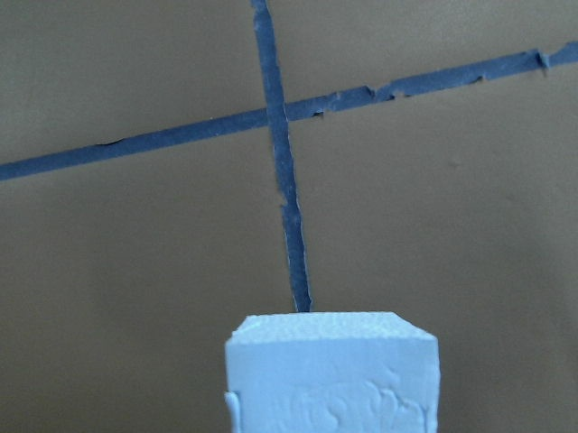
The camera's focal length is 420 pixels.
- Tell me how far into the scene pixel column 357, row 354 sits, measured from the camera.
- 10.7 cm.
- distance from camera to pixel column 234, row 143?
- 21.8 cm.
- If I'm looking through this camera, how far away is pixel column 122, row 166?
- 23.0 cm.
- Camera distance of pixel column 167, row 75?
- 23.0 cm.
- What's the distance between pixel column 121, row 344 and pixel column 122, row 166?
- 9.5 cm.
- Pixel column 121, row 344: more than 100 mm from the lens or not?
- Yes.
